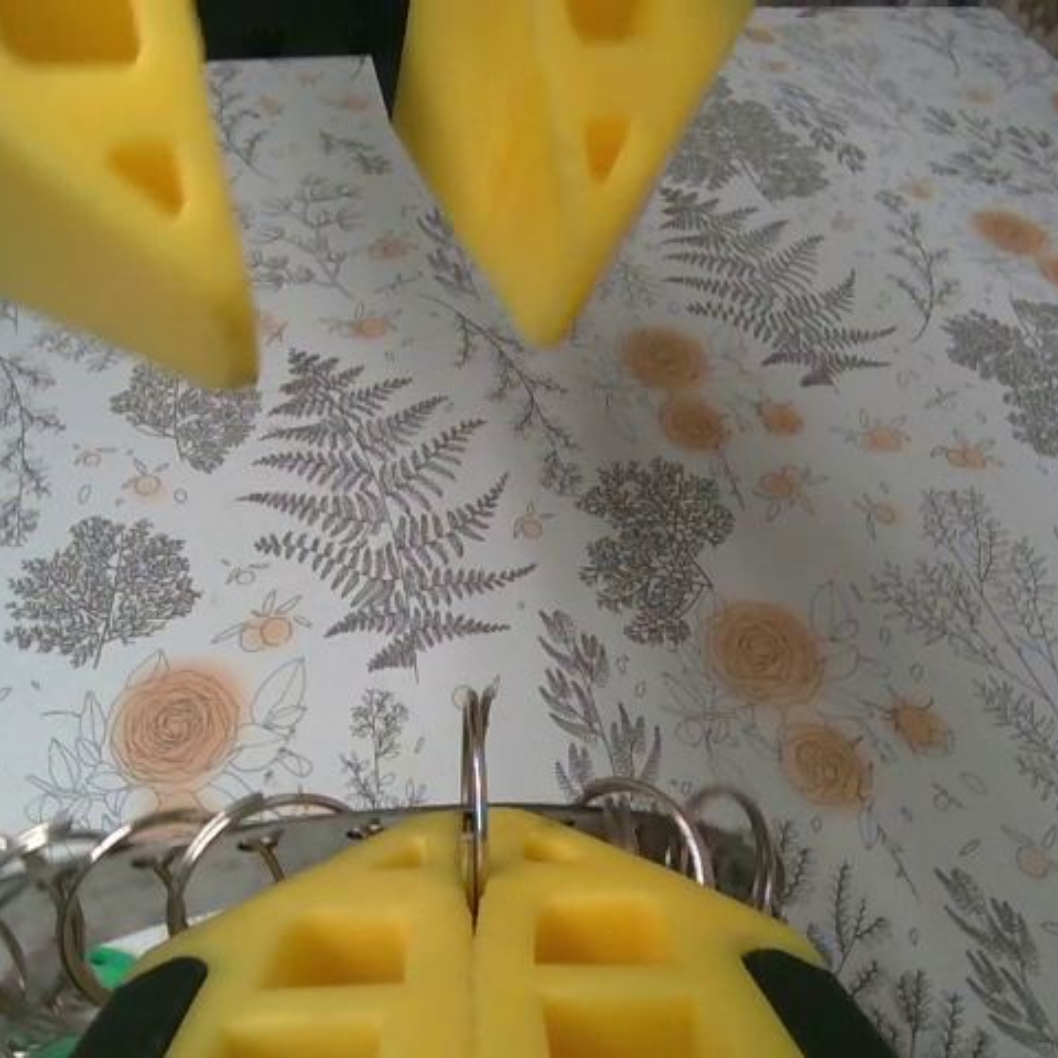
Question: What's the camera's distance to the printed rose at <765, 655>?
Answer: 0.295 metres.

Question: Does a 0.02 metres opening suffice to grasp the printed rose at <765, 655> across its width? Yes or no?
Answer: No.

